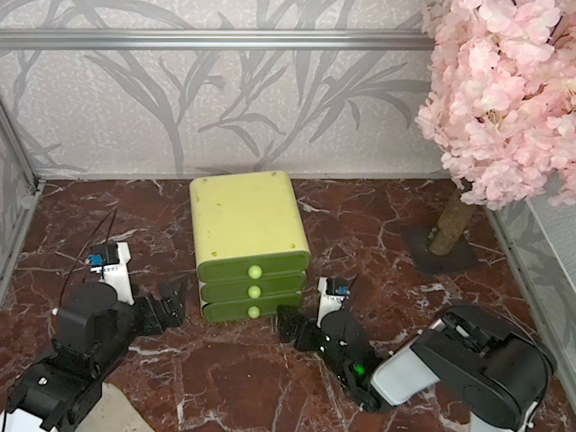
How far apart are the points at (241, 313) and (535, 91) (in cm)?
61.9
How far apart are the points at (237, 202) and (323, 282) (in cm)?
21.7
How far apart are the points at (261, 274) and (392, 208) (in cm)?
49.9
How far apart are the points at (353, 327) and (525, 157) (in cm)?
36.4
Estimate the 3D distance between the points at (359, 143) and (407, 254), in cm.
30.7
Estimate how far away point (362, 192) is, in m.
1.209
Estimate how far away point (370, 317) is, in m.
0.982
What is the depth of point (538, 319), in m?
1.022
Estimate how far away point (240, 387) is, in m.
0.893
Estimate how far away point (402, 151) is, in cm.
122.8
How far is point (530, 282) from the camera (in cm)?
109.0
